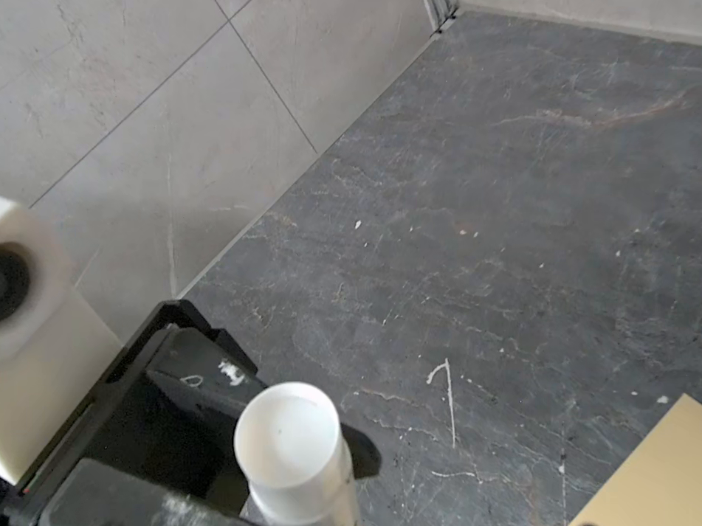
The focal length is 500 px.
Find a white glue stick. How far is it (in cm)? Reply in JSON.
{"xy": [290, 448], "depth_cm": 11.1}
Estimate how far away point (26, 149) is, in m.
0.574
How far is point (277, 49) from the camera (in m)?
0.674
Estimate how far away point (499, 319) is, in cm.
41.4
